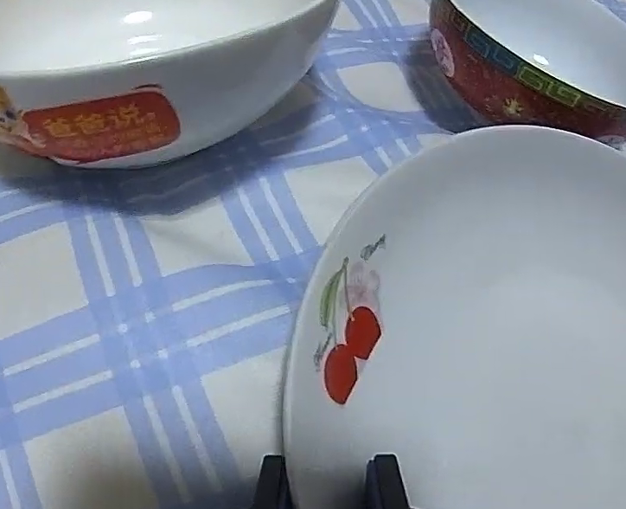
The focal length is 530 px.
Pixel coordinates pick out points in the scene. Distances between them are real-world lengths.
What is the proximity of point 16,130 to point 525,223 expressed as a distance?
5.99 inches

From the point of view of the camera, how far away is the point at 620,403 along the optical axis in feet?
0.489

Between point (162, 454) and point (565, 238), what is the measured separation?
140 mm

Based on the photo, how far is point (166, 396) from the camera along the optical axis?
0.418ft

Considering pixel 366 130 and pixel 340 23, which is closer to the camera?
pixel 366 130

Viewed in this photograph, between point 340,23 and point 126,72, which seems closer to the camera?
point 126,72

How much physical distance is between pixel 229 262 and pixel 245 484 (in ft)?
0.203

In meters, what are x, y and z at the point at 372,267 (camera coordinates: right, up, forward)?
(0.015, -0.003, 0.138)

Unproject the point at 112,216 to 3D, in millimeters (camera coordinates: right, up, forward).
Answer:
(-59, 12, 151)

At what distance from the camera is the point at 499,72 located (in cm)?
17.0

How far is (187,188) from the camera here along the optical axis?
0.548ft

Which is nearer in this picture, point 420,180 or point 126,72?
point 126,72

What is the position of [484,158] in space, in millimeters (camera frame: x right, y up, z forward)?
(50, 29, 152)

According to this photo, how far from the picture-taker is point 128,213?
154mm

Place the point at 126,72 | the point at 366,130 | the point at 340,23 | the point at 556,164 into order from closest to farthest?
1. the point at 126,72
2. the point at 556,164
3. the point at 366,130
4. the point at 340,23

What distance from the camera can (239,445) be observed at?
12.5 cm

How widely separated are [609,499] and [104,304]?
0.160 metres

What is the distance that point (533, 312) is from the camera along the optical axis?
0.517 ft

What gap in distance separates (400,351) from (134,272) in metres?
0.076

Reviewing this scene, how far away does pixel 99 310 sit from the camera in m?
0.135

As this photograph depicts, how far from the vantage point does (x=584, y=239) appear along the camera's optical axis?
0.544ft

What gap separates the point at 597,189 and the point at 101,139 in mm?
153

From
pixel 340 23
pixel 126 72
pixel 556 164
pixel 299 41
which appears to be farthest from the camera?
pixel 340 23
